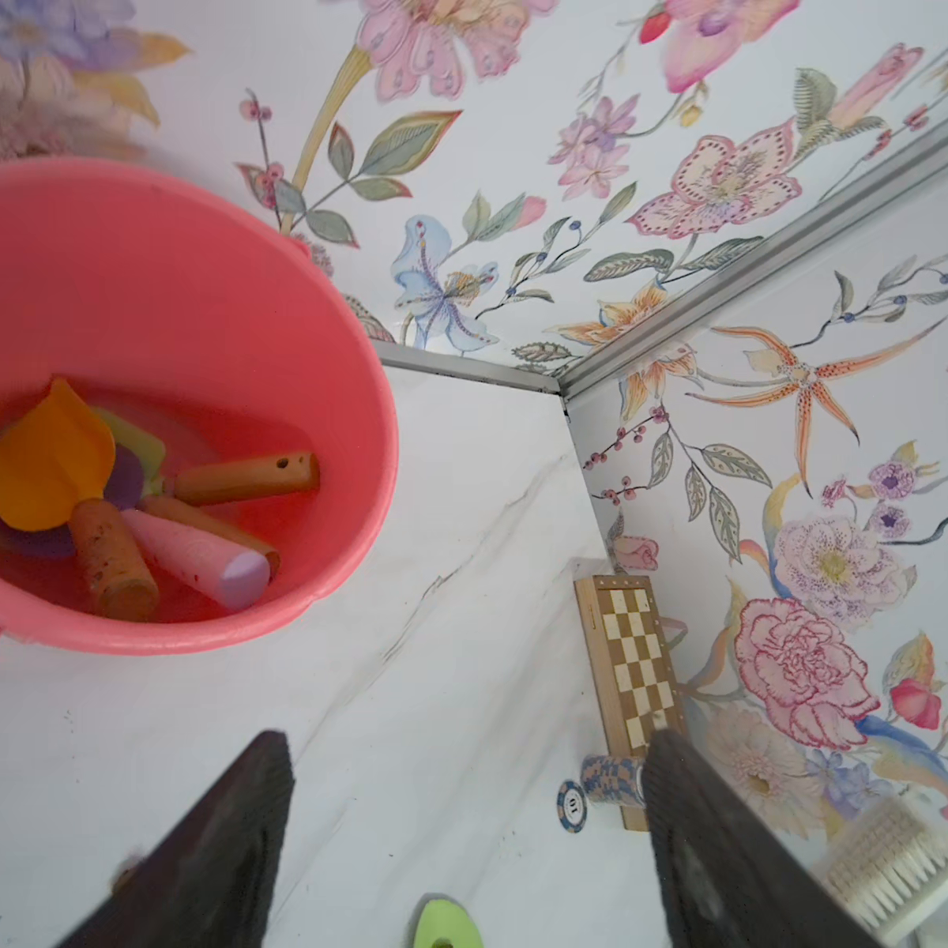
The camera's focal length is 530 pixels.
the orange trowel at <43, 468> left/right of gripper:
Left.
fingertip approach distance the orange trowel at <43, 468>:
20.0 cm.
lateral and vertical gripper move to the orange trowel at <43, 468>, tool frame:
Left 23.7 cm and down 4.8 cm.
